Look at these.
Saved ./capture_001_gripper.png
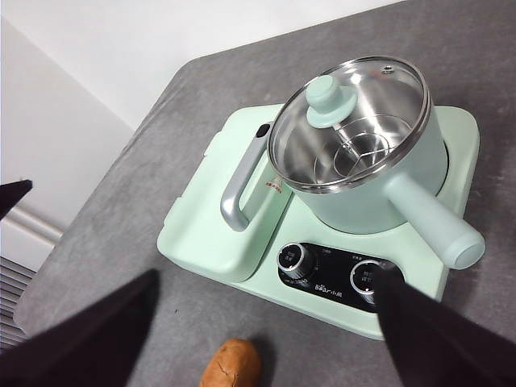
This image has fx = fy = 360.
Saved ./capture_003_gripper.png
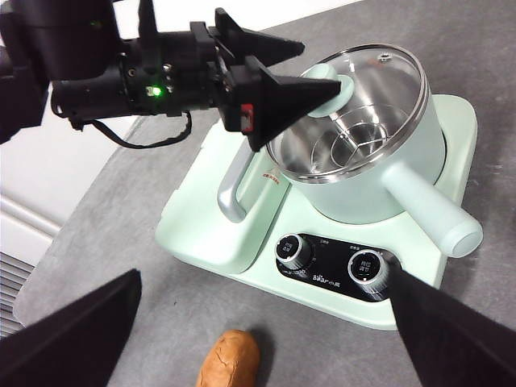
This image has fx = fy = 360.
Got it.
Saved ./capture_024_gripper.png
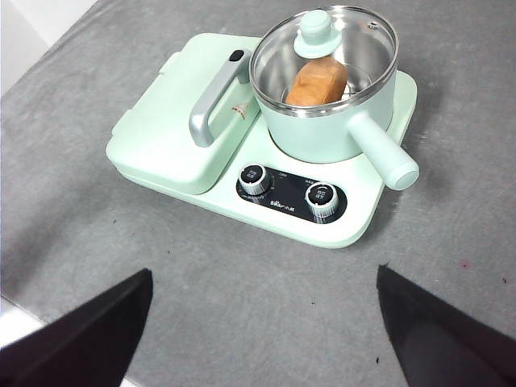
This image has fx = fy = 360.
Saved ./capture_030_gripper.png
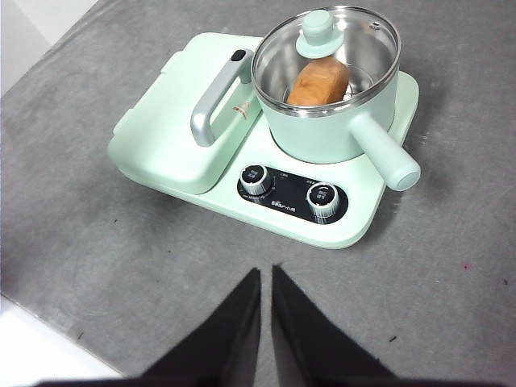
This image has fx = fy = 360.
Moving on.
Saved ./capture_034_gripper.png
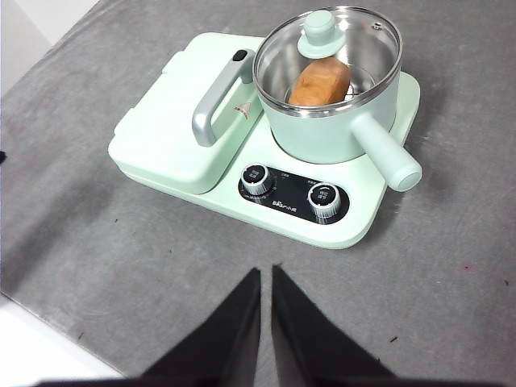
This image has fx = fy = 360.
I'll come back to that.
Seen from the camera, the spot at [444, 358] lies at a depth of 340mm.
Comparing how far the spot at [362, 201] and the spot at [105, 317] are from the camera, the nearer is the spot at [362, 201].
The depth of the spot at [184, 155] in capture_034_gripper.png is 439mm.
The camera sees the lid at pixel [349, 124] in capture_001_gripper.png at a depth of 339mm.
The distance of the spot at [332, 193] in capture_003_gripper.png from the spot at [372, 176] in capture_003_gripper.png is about 39mm.
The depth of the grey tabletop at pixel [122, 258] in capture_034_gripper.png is 489mm.
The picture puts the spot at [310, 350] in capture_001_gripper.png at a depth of 386mm.
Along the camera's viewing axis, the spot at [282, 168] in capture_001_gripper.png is 356mm out.
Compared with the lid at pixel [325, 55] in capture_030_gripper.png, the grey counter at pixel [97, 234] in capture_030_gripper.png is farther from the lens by 168mm.
